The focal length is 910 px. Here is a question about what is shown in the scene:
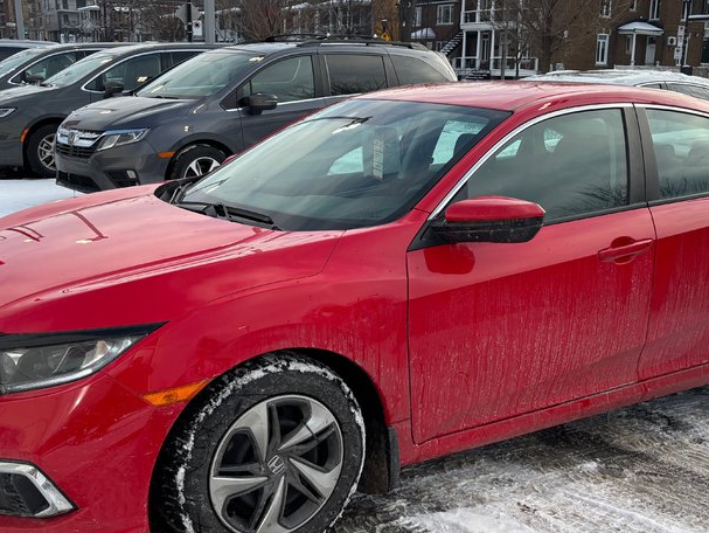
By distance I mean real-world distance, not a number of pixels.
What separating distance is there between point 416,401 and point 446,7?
240 ft

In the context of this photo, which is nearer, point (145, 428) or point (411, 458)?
point (145, 428)

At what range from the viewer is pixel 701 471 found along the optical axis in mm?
3900

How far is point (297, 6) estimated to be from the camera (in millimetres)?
45509

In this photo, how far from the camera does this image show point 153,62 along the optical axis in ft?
43.2

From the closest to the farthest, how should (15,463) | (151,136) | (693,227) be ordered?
1. (15,463)
2. (693,227)
3. (151,136)

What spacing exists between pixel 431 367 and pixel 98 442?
1211mm

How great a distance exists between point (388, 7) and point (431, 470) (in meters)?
41.9

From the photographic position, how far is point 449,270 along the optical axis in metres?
3.34

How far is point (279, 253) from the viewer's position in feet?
10.2

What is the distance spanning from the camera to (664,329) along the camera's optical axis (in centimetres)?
398

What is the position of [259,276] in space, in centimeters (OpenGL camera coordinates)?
(-31, -3, -301)

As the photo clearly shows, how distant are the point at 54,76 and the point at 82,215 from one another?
420 inches

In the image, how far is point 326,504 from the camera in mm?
3172

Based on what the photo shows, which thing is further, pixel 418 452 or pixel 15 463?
pixel 418 452

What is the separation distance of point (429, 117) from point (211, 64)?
6820 millimetres

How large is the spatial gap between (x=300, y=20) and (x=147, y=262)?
152 ft

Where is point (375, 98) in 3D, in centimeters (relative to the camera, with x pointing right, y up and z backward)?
(10, 81, -448)

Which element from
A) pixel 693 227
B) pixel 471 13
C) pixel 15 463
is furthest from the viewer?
pixel 471 13

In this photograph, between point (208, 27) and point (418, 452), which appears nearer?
point (418, 452)

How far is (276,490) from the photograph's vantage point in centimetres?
305

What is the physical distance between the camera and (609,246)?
12.2 feet

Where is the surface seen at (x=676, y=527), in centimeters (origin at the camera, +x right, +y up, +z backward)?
(123, -100, -338)
